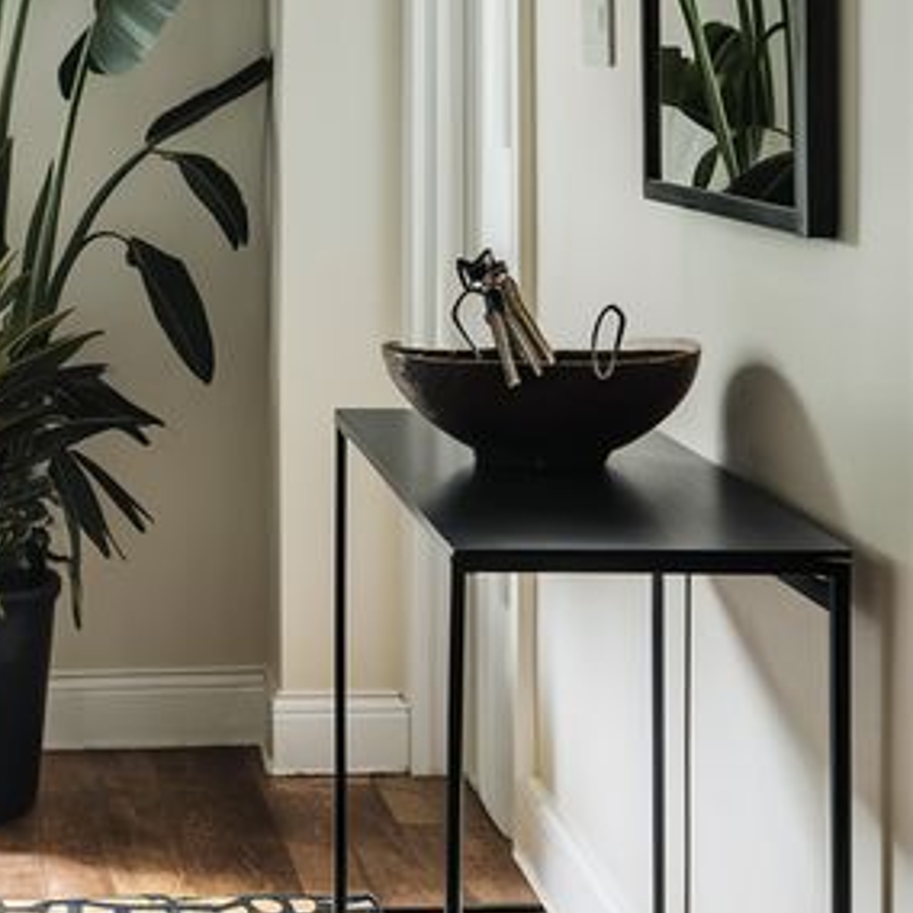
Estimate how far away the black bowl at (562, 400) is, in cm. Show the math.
Edges: (388, 373), (698, 375)
Actual span ≈ 29.9 cm
Span in pixels = √((698 − 388)² + (375 − 373)²) = 310 px
Focal length ≈ 2540 px
Distance from the camera = focal length × actual span ÷ span in pixels = 2540 × 29.9 ÷ 310 = 245.0 cm
